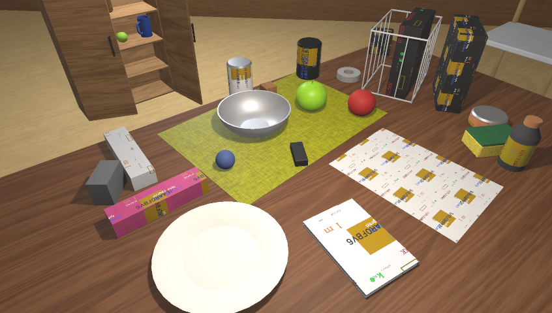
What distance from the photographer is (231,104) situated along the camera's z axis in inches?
36.94

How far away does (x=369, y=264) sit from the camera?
597mm

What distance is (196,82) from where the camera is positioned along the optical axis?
7.275 feet

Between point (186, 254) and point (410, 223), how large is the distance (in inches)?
16.20

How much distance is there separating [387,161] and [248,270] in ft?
1.34

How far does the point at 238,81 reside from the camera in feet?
3.09

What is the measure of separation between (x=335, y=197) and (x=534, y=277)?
352 millimetres

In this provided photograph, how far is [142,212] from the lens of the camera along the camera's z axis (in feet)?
2.15

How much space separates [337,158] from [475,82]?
0.60m

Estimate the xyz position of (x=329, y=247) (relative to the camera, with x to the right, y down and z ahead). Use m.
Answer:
(0.093, 0.157, 0.623)

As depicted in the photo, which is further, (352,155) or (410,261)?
(352,155)

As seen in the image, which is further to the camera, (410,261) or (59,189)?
(59,189)

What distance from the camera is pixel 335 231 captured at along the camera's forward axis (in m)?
0.65

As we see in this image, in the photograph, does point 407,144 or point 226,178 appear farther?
point 407,144

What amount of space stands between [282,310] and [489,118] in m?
0.70

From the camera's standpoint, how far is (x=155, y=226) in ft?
2.21

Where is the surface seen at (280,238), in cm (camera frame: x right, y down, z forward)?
(0.9, 14.3, 62.9)

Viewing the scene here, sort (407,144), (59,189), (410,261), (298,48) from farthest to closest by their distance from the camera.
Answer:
(298,48), (407,144), (59,189), (410,261)

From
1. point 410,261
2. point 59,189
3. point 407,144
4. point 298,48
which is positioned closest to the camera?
point 410,261

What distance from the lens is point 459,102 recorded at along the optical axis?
952 millimetres

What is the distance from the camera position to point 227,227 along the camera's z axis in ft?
2.18

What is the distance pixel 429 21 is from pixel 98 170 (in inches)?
35.48

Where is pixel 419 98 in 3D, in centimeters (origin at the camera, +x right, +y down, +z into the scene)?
(41.0, -16.4, 103.4)
